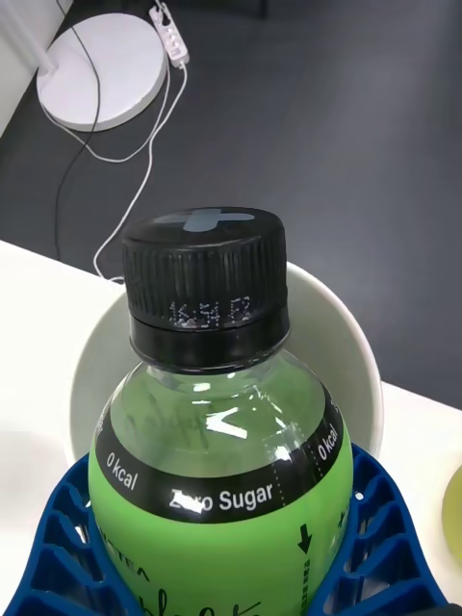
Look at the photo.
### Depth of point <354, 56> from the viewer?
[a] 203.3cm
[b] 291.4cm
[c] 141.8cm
[c] 141.8cm

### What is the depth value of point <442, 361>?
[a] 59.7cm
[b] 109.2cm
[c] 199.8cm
[b] 109.2cm

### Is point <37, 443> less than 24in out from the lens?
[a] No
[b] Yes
[b] Yes

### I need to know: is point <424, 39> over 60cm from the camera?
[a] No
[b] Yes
[b] Yes

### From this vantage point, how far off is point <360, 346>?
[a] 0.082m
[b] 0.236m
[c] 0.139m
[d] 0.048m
[b] 0.236m

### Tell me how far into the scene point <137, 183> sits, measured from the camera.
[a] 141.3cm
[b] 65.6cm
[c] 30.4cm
[a] 141.3cm

